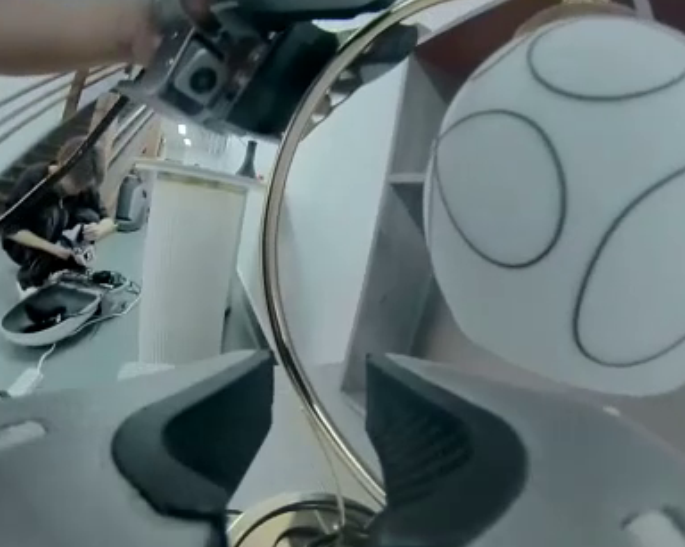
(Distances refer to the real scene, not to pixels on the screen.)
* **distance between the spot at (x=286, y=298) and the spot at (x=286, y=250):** 22.0 cm
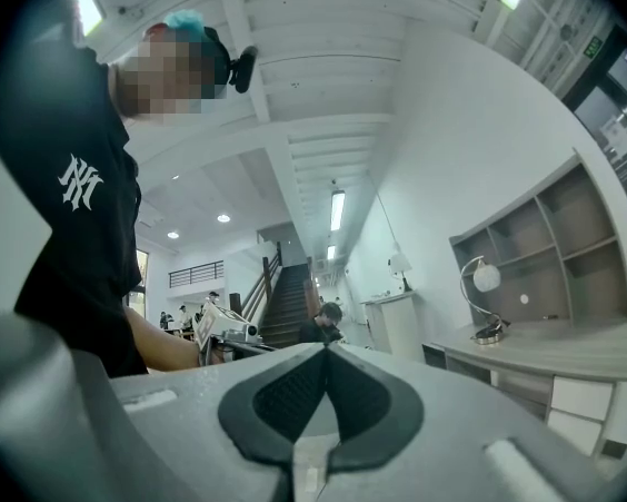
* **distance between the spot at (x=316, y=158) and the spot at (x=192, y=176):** 193.3 cm
